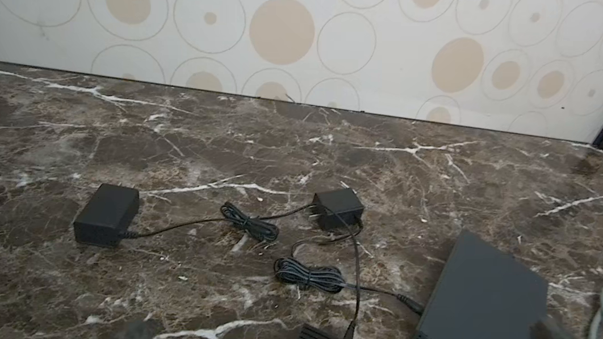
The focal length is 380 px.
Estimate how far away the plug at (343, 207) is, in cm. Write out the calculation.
True span ≈ 5.4 cm
Opposite edges: (316, 212), (362, 204)
Span in pixels = √((362 - 316)² + (212 - 204)²) = 47 px
Depth = focal length × true span / span in pixels = 380 × 5.4 / 47 = 43.7 cm
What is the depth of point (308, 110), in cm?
63.3
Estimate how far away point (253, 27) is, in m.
0.608
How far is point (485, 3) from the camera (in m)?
0.668
